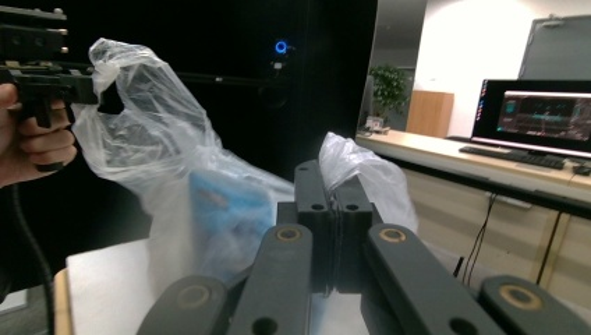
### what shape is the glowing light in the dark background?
a small round ring

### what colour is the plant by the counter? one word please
green

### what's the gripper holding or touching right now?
it's gripping part of a clear plastic bag.

### please estimate depth for the spot at (236,32)
(Unit: m)
1.63 m.

